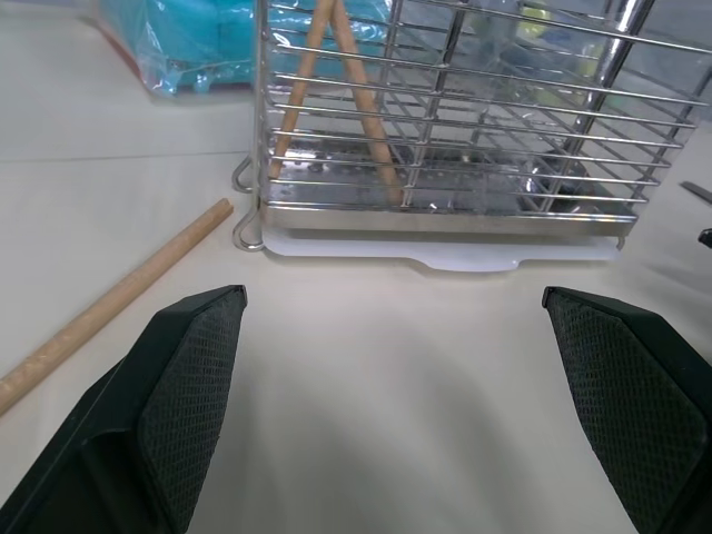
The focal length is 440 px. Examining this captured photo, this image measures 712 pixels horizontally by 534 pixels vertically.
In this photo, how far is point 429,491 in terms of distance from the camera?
126 mm

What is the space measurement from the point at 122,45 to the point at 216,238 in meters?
0.254

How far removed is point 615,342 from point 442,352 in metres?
0.099

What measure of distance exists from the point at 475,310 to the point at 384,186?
0.229 ft

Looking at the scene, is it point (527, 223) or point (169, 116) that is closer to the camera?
point (527, 223)

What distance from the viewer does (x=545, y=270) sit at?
0.770ft

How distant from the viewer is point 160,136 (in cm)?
27.9

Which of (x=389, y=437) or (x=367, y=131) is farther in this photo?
(x=367, y=131)

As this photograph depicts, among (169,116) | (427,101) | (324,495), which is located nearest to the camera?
(324,495)

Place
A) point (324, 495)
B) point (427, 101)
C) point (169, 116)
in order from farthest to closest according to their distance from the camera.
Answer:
point (169, 116) > point (427, 101) > point (324, 495)

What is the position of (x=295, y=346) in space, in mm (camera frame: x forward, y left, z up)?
(161, 23, -28)

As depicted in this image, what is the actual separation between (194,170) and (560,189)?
0.657ft

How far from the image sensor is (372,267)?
0.688 ft

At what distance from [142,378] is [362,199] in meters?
0.154

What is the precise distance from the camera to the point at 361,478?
12.5 centimetres

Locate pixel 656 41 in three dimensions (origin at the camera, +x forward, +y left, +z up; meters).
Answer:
(0.168, -0.116, 0.089)

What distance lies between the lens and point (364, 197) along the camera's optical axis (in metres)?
0.205

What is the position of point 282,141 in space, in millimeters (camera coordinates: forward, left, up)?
(179, 31, 52)

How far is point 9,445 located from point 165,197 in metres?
0.137

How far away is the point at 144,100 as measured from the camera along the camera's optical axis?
318 mm

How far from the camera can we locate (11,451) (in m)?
0.115

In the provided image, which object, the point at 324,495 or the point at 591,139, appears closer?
the point at 324,495

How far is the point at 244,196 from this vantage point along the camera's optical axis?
24.0 centimetres
